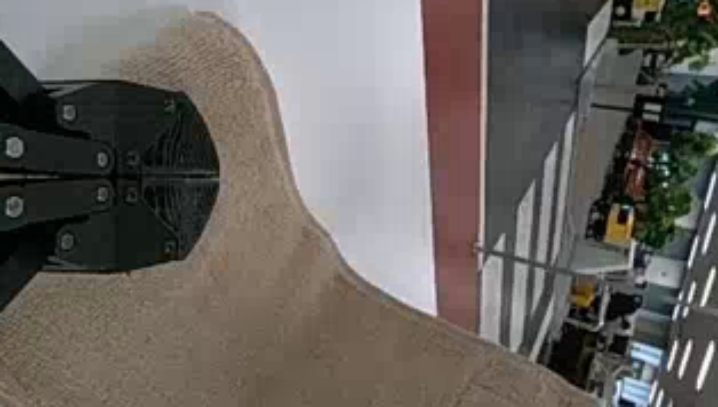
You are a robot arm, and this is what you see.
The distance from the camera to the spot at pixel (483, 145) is 3.3 m.
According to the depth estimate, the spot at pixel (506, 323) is 5.0 m from the camera.
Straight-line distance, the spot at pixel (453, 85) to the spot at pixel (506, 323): 3.0 m.
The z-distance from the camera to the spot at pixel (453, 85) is 2.7 m.
